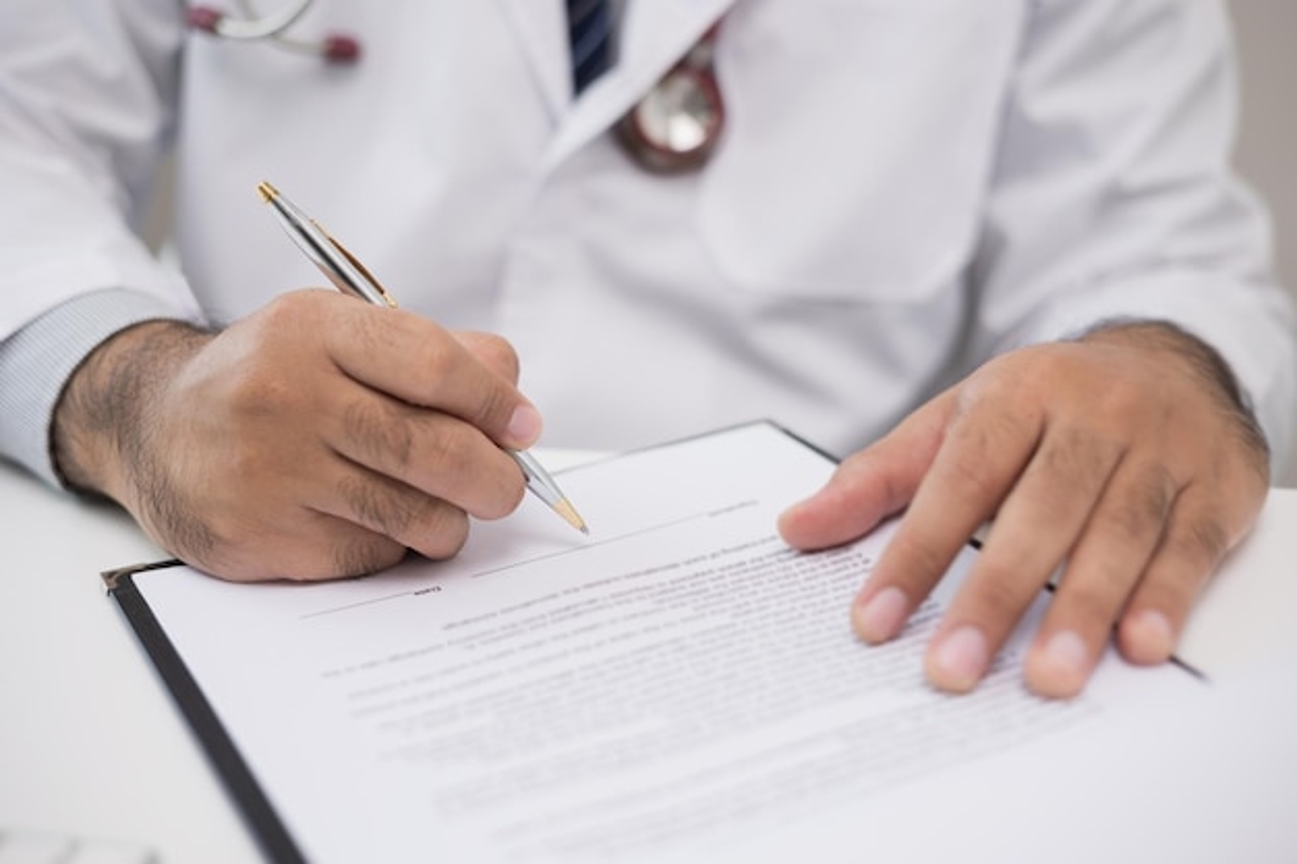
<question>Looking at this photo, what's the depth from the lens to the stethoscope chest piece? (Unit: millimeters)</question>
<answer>Roughly 607 millimetres.</answer>
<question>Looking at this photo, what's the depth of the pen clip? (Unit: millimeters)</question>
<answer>Roughly 444 millimetres.</answer>
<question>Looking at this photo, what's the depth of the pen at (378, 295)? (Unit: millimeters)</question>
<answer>Roughly 442 millimetres.</answer>
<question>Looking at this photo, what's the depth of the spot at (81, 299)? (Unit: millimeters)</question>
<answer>Roughly 515 millimetres.</answer>
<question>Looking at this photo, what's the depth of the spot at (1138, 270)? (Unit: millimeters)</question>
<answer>Roughly 642 millimetres.</answer>
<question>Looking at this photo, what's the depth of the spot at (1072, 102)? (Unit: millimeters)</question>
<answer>Roughly 651 millimetres.</answer>
